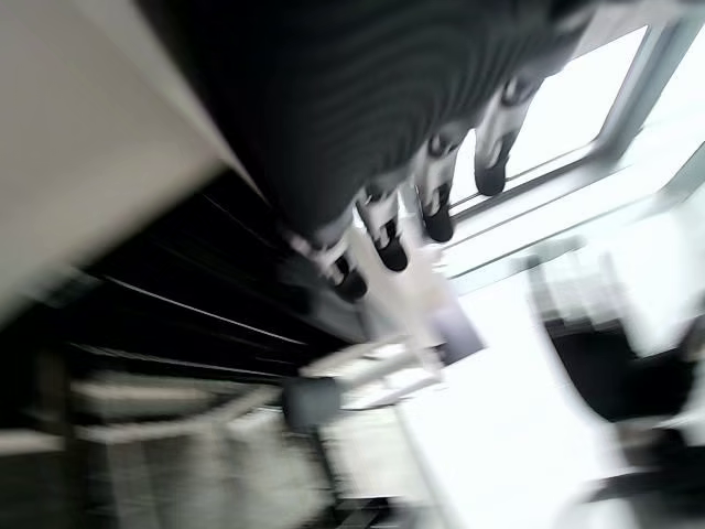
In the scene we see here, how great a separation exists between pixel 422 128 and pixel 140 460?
23.3 centimetres

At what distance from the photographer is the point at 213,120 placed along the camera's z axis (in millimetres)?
62

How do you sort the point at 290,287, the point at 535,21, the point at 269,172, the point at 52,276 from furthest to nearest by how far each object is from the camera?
the point at 290,287 → the point at 52,276 → the point at 269,172 → the point at 535,21

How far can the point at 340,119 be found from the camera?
0.201ft

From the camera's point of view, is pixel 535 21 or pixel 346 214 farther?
pixel 346 214

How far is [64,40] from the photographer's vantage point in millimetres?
74

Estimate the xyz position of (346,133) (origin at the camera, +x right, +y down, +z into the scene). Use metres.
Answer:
(-0.003, -0.029, 0.066)

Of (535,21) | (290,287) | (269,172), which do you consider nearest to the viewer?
(535,21)

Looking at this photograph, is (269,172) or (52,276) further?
(52,276)

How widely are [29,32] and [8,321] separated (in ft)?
0.311

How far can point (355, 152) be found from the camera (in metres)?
0.072

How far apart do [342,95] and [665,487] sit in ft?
1.130

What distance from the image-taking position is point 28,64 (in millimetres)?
76

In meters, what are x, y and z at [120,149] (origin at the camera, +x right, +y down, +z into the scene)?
(-0.056, -0.032, 0.080)

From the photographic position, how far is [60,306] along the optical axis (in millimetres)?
126

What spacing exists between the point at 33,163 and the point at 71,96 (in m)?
0.026

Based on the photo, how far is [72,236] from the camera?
0.097 meters

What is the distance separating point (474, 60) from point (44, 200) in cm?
9.7

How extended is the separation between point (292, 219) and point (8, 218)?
0.217 ft

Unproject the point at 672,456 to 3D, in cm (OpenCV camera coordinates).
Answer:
(23.4, 12.8, 25.9)

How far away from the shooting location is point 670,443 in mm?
266

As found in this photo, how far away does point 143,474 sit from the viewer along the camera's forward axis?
203 millimetres
